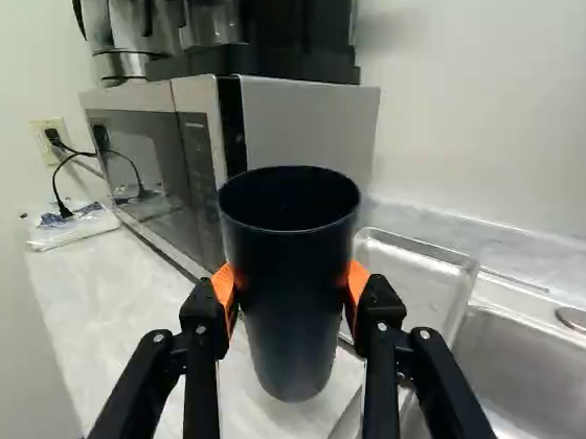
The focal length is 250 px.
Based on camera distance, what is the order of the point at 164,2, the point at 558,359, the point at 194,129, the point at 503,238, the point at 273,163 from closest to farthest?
1. the point at 194,129
2. the point at 273,163
3. the point at 558,359
4. the point at 164,2
5. the point at 503,238

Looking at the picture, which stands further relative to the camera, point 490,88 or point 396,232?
point 396,232

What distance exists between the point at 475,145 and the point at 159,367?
568 millimetres

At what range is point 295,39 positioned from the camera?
33.5 centimetres

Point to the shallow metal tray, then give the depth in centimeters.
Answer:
(415, 275), 47.2 centimeters

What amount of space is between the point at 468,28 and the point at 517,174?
261 mm

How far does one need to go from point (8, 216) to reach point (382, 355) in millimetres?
880

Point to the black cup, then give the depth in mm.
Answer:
[290,279], 112 mm

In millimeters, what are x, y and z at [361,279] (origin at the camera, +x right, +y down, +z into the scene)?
(42, 37, 154)

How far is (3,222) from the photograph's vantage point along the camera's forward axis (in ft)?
1.878

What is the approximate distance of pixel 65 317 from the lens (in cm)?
36.7

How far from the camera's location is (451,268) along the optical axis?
0.489 m

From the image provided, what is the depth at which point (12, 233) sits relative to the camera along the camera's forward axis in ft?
1.925

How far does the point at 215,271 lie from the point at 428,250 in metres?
0.432

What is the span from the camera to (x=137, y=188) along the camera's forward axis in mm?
463

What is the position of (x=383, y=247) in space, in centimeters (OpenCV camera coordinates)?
(20.4, 6.3, 56.4)

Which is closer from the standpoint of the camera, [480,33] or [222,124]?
[222,124]

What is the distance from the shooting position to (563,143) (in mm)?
387

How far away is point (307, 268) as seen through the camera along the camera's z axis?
110 millimetres
